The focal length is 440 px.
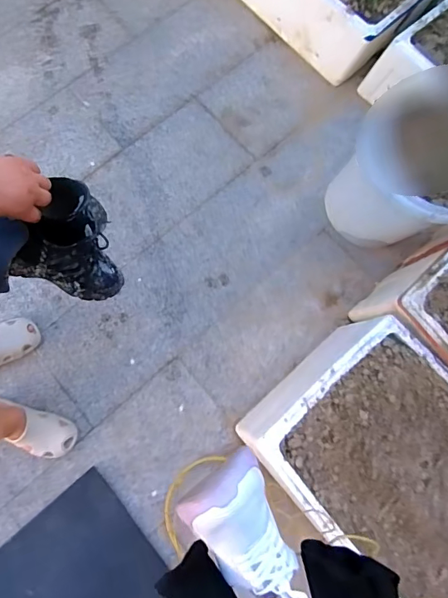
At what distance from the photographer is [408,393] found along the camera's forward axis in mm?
1124

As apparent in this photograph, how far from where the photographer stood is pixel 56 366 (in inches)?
47.93

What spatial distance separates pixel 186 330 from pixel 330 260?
49.6 centimetres

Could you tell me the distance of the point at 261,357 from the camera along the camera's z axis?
133.6 cm

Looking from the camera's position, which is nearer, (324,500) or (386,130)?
(324,500)

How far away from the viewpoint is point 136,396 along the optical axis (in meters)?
1.255

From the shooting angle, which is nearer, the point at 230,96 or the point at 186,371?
the point at 186,371

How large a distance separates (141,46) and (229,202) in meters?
0.631

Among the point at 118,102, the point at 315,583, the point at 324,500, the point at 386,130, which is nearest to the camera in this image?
the point at 315,583

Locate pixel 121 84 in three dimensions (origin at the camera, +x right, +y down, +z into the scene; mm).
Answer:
(-347, -716, 1367)

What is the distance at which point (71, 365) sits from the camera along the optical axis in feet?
4.019

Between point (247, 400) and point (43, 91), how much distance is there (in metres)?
1.160

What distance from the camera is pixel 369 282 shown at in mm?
1457

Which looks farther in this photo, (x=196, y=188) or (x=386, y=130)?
(x=196, y=188)

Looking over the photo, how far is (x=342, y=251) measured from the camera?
4.740 ft

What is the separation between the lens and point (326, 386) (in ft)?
3.536

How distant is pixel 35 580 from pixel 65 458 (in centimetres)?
29.4

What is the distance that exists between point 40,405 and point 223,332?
1.840 ft

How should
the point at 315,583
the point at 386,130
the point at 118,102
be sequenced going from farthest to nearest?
the point at 118,102, the point at 386,130, the point at 315,583

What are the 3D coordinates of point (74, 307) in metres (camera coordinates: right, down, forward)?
(-0.447, 0.023, 1.244)

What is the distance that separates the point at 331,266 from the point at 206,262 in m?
0.386

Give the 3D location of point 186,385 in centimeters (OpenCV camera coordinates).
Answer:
(-12.2, 23.9, 128.7)

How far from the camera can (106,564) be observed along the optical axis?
3.796 feet
